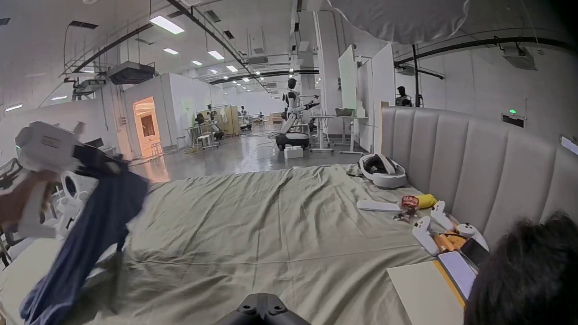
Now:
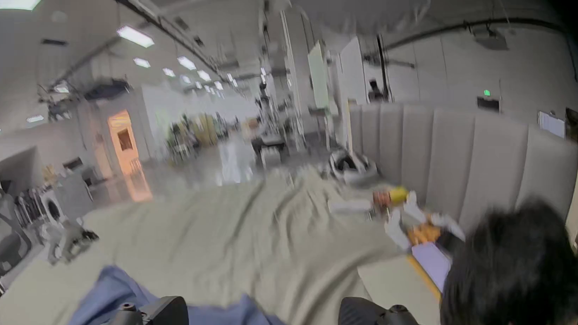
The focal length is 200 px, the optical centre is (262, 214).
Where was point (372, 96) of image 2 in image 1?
[399, 103]
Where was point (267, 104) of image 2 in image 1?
[294, 101]
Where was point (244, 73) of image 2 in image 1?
[272, 69]
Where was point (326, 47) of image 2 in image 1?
[357, 50]
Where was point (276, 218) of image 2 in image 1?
[304, 210]
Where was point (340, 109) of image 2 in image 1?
[367, 113]
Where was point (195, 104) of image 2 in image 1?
[220, 96]
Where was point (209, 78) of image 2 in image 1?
[237, 71]
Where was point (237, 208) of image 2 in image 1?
[263, 197]
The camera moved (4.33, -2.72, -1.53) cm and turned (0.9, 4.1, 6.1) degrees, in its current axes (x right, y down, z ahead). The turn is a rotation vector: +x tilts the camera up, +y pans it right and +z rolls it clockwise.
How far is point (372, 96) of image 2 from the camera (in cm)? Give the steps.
Match in image 1: (399, 103)
Lens distortion: too large to triangulate
Depth by eye ≈ 386.1 cm
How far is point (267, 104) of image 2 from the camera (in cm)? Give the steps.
Match in image 1: (294, 101)
Lens distortion: too large to triangulate
Depth by eye ≈ 373.4 cm
